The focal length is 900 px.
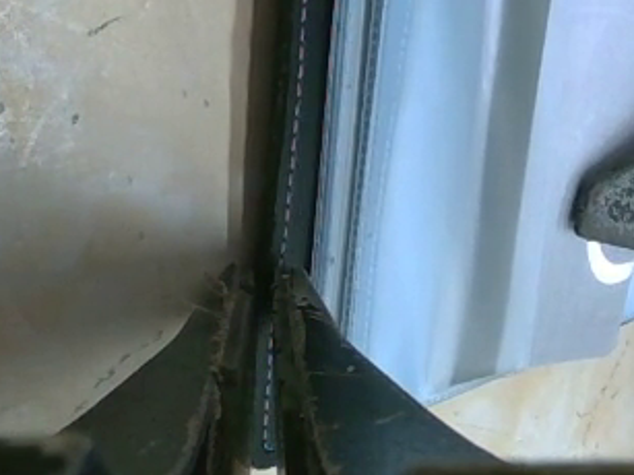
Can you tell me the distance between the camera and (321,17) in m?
0.140

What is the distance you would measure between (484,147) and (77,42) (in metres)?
0.082

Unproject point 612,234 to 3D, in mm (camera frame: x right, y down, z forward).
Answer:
(62, -1, 192)

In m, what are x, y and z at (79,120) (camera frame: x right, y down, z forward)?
(-0.034, -0.017, 0.124)

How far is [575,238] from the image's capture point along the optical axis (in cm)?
19.6

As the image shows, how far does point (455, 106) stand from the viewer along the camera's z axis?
6.36 inches

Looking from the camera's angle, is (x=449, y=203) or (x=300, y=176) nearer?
(x=300, y=176)

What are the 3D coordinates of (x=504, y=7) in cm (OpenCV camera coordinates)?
(3.4, -4.2, 16.2)

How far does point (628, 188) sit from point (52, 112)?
122 millimetres

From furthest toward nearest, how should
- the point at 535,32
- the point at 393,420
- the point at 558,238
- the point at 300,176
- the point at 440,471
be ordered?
1. the point at 558,238
2. the point at 535,32
3. the point at 300,176
4. the point at 393,420
5. the point at 440,471

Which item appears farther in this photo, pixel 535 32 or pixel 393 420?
pixel 535 32

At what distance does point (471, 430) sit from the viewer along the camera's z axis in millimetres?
218

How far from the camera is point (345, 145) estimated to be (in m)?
0.149

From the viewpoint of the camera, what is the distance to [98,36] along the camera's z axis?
12.2 centimetres

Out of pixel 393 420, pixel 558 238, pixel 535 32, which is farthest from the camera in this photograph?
pixel 558 238

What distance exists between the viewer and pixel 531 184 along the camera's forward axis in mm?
180

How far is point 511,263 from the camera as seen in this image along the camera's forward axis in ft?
0.597

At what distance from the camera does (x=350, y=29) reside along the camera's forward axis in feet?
0.463

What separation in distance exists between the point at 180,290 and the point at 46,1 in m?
0.052

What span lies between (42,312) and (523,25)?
0.100m

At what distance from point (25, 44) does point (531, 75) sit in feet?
0.317
